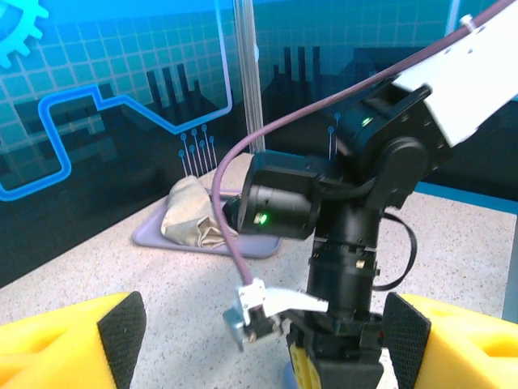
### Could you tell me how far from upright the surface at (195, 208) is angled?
Approximately 58 degrees.

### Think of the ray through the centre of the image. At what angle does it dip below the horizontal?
Approximately 30 degrees.

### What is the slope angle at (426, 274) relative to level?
Approximately 0 degrees.

